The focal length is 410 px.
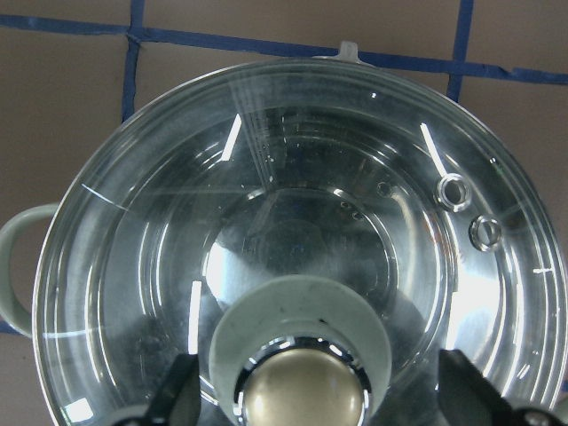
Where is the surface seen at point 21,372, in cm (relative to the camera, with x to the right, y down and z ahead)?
(-21.6, 13.1, 33.6)

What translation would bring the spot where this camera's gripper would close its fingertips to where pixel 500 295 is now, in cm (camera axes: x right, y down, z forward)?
(9.0, -1.8, 3.5)

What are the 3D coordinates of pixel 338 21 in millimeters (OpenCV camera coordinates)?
(39, -141, 304)

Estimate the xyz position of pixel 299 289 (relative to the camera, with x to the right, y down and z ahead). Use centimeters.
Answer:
(0.5, 2.8, 15.1)

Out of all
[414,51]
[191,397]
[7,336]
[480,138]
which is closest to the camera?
[191,397]

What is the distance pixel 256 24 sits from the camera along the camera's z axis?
305 mm

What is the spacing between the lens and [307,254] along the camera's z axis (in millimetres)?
235

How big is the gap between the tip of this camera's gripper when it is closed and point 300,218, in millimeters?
88

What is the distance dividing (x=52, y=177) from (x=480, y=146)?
30.0 centimetres

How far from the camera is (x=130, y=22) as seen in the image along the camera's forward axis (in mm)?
306

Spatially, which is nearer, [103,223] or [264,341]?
[264,341]

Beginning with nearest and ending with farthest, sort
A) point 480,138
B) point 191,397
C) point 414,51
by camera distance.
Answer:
point 191,397, point 480,138, point 414,51

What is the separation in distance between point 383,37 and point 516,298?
20.7 centimetres

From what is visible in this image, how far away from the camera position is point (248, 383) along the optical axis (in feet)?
0.423

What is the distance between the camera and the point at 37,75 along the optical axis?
31.2 cm

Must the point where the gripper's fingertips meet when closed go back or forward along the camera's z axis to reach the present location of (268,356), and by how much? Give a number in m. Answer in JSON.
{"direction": "back", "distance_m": 0.031}

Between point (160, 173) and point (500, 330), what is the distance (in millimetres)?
178

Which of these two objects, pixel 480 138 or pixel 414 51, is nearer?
pixel 480 138

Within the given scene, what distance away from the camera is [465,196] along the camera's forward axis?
0.629 ft

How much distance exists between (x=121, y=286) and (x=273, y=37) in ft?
0.682

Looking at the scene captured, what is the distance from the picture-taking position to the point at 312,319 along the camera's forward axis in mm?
142

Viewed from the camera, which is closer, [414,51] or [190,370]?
[190,370]

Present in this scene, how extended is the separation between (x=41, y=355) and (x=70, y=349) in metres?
0.012

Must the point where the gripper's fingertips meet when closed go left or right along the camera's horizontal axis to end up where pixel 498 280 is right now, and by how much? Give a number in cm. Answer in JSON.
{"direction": "right", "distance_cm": 8.8}

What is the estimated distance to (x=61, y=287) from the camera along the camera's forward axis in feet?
0.604

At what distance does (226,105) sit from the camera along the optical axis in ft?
0.597

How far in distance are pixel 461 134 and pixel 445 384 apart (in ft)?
0.336
